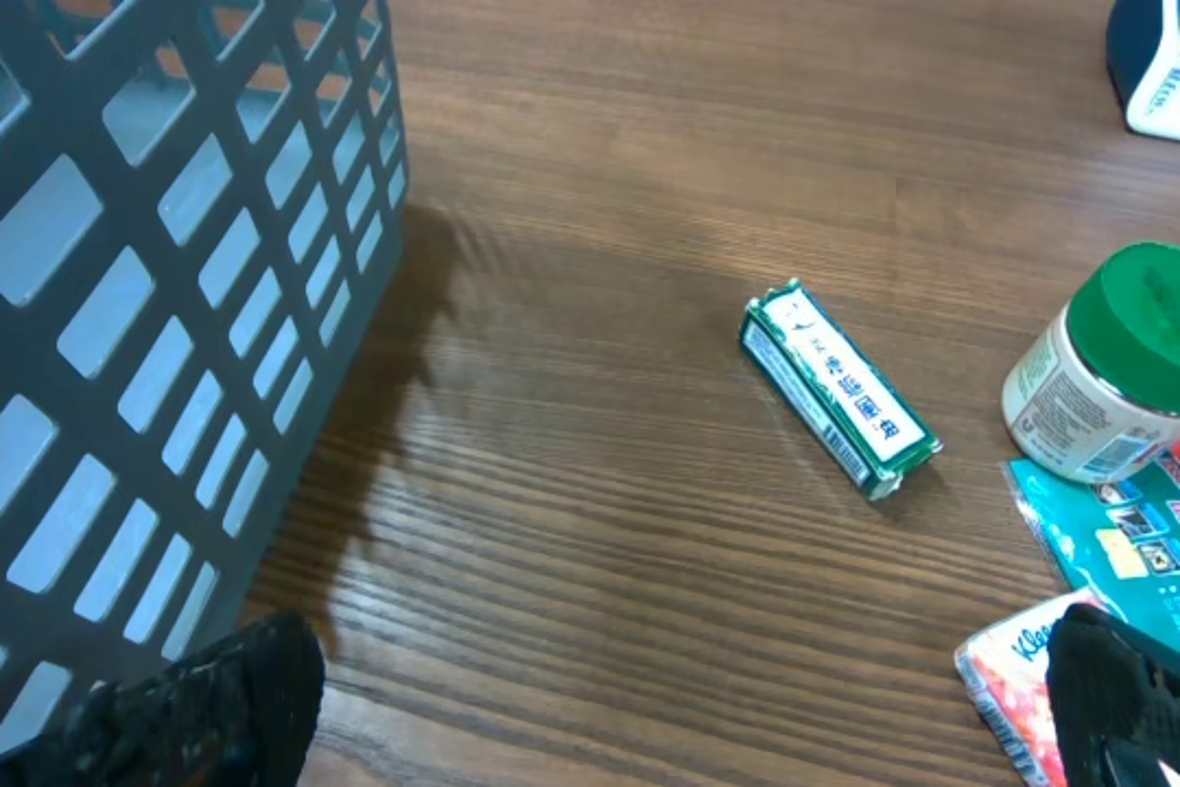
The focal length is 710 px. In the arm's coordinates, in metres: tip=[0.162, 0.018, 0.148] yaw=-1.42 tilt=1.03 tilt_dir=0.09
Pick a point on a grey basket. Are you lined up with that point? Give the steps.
Grey basket: at (145, 250)
Where the gripper would land if lowered straight down: (635, 768)
Error right in the picture ≈ -0.113 m
Error up in the picture ≈ 0.082 m
Picture right, in the arm's axes = (cos(yaw), sin(yaw)) = (cos(-1.42), sin(-1.42)) = (0.150, -0.989)
Picture up, in the arm's axes = (-sin(yaw), cos(yaw)) = (0.989, 0.150)
Move = error right × picture right + error up × picture up = -0.113 × (0.150, -0.989) + 0.082 × (0.989, 0.150) = (0.064, 0.124) m
Goal = tip + move = (0.162, 0.018) + (0.064, 0.124) = (0.226, 0.142) m
Length of the move = √(0.064² + 0.124²) = 0.140 m
Lined up (within 0.02 m)? 0.140 ≥ 0.02, so no
